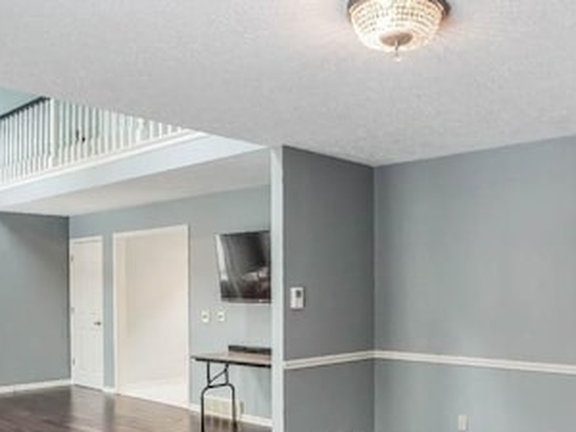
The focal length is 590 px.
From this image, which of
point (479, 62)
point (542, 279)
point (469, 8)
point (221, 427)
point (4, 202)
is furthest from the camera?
point (4, 202)

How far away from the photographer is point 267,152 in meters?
4.79

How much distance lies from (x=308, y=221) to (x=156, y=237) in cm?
451

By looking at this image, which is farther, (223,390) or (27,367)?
(27,367)

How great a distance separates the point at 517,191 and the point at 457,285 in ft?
2.86

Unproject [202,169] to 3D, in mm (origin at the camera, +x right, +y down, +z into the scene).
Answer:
(-738, -391, 5523)

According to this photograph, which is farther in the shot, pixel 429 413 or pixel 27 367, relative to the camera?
pixel 27 367

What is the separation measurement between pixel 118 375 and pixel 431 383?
4.93 m

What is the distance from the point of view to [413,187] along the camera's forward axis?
194 inches

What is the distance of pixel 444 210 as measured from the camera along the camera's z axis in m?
4.69

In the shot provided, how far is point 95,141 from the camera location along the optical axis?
656 centimetres

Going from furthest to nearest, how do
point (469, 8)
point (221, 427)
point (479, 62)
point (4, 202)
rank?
point (4, 202), point (221, 427), point (479, 62), point (469, 8)

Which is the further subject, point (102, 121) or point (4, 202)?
point (4, 202)

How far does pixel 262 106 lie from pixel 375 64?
918mm

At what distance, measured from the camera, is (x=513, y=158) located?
14.2 feet

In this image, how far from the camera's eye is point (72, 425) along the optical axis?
245 inches

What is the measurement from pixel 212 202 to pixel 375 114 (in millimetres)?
3550

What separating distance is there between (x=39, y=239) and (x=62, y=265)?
0.49 m

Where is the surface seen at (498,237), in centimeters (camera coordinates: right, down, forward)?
(162, 16, 434)

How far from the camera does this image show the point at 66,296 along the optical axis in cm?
910

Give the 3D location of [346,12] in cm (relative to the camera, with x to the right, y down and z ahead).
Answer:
(24, -76, 233)

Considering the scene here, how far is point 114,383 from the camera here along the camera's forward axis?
8099 mm

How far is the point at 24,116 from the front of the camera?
8099mm
